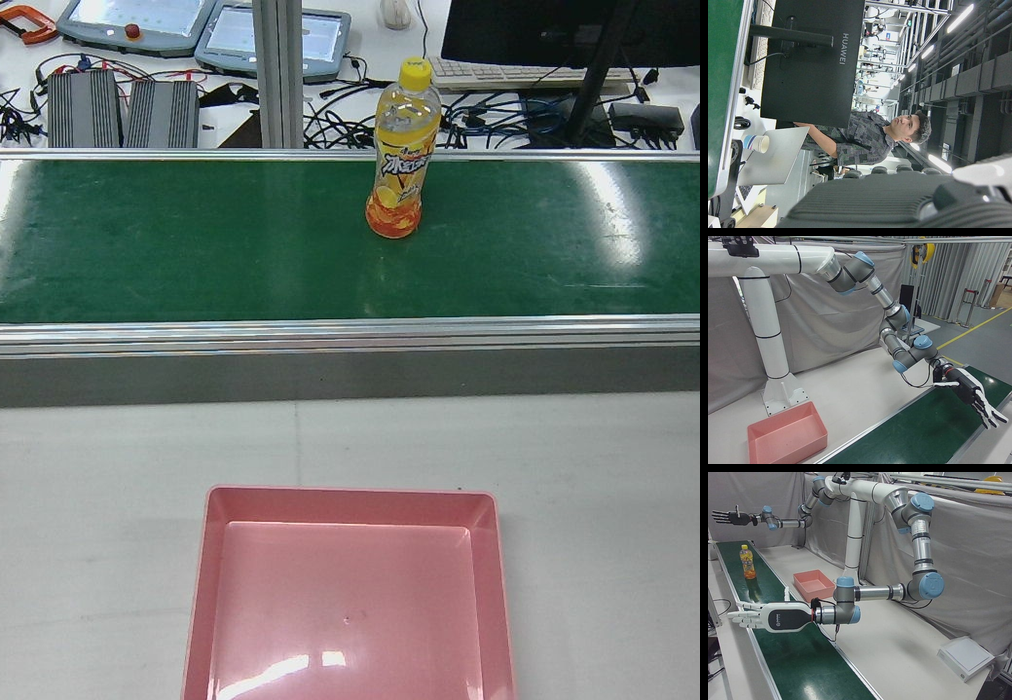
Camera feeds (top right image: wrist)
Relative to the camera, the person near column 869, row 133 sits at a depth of 48 in.
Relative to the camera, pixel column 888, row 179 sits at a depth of 4 in.
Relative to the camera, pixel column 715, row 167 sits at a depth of 12 in.
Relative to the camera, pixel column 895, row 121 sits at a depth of 49 in.
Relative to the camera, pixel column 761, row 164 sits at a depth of 34 in.
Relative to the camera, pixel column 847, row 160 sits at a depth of 44 in.
